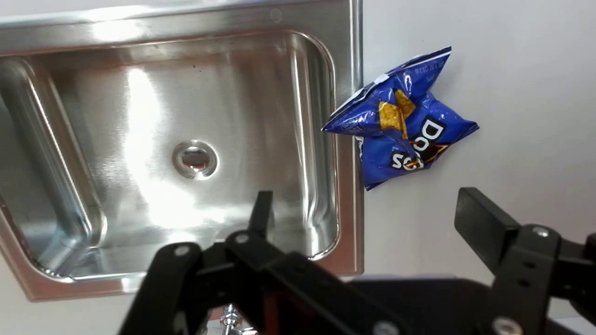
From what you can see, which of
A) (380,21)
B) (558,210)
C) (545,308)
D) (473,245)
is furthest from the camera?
(558,210)

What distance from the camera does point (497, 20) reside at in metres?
0.351

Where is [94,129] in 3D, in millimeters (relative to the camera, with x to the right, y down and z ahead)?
(-295, -56, 491)

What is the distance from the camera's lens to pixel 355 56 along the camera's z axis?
1.169 ft

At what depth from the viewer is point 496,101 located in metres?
0.386

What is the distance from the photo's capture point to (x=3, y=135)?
0.427m

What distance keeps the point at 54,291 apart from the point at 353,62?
0.506 meters

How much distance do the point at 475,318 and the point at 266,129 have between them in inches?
17.04

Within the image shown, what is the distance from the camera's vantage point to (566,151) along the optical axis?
414mm

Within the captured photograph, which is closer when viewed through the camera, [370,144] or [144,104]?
[370,144]

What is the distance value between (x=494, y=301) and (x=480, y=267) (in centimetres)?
48.1

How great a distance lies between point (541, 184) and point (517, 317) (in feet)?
1.464

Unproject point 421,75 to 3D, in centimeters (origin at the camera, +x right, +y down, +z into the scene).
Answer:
(11.1, -8.6, 31.4)

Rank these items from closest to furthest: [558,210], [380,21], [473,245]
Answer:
[473,245]
[380,21]
[558,210]

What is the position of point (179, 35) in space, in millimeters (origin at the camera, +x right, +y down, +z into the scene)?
(-123, -137, 350)

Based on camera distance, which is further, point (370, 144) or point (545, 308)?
point (370, 144)

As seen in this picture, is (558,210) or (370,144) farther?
(558,210)

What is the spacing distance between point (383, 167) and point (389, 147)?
2.5 centimetres

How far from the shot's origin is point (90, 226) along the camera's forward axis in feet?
1.755

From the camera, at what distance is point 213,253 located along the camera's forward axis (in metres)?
0.117

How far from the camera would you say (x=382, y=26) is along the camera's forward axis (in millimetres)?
352

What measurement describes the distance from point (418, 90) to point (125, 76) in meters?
0.377

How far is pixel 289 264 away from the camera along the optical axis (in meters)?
0.094
